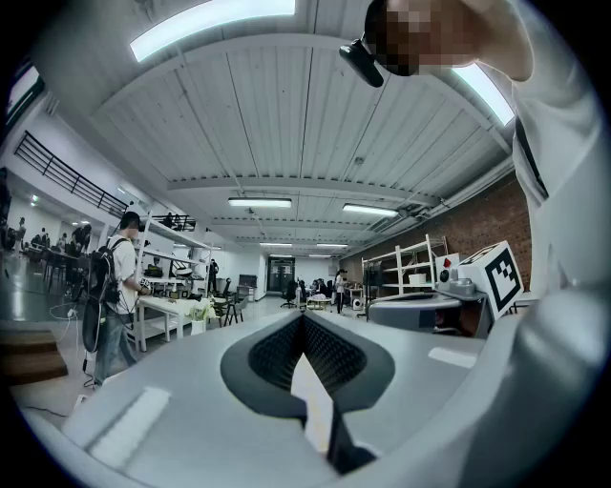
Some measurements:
Depth reading at the surface at (228, 166)? Answer: 6.6 feet.
Is the separation between the surface at (309, 170) and the camera under 3.4 feet? Answer: No.
Which would the camera see as farther away: the surface at (359, 313) or the surface at (414, 310)? Answer: The surface at (359, 313).
Length of the straight line joining the surface at (307, 128) and the surface at (228, 166)? Answer: 4.5 feet.
Depth-wise, which is further back, the surface at (307, 128) or the surface at (268, 330)? Answer: The surface at (307, 128).
